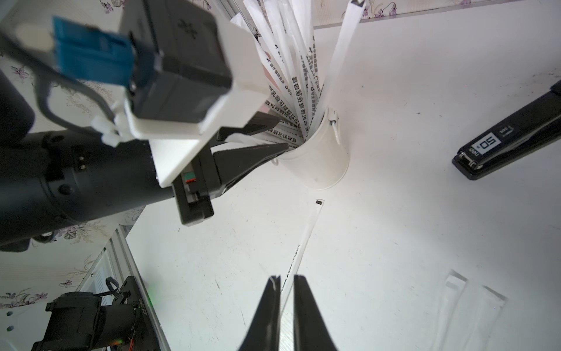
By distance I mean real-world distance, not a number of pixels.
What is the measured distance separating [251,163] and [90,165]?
0.326 feet

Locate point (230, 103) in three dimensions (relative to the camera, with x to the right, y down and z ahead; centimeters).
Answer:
(-1.9, -2.4, 7.3)

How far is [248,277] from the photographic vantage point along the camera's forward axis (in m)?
0.322

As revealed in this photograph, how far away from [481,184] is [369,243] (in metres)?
0.139

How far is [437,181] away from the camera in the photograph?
24.4cm

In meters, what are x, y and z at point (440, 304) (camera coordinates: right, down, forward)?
(0.162, 0.124, 0.201)

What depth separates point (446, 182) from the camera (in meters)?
0.240

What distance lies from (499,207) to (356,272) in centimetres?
16.4

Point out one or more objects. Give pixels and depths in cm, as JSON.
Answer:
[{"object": "table", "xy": [394, 213], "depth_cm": 25.4}]

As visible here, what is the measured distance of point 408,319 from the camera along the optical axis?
20.9cm

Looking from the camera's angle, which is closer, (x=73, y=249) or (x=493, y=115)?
(x=493, y=115)

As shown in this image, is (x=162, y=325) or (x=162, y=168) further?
(x=162, y=325)

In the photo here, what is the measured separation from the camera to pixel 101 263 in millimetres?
570

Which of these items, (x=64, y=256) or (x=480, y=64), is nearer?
(x=480, y=64)

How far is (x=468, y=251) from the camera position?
8.11 inches

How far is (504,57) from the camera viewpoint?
262 millimetres

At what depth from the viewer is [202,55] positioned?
6.4 centimetres

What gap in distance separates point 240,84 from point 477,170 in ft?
0.922
